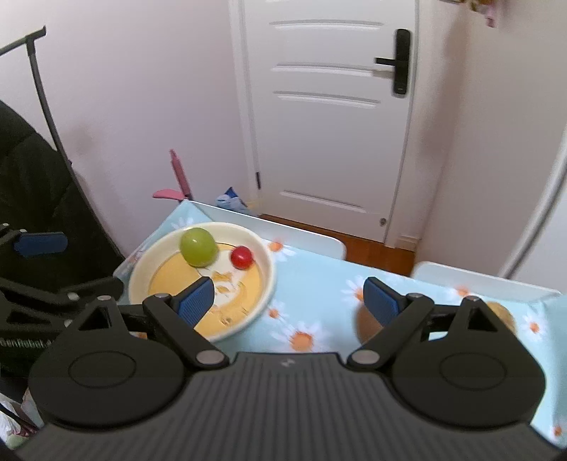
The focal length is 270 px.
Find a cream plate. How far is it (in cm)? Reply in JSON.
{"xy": [264, 283], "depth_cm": 32.8}
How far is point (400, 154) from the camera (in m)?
1.07
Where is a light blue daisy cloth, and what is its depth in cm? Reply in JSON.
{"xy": [312, 283], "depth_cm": 34.1}
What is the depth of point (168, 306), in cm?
8.1
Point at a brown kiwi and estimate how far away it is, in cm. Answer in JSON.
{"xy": [366, 328], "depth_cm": 25.9}
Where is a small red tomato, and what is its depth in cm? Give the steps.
Pixel: (241, 256)
Edge pixels: (233, 248), (249, 267)
Size in pixels = √((249 - 233)² + (267 - 248)²) = 25 px
True size ≈ 3.2 cm
Depth = focal length × true size / size in pixels = 270 × 3.2 / 25 = 34.6 cm
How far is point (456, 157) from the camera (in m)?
0.80
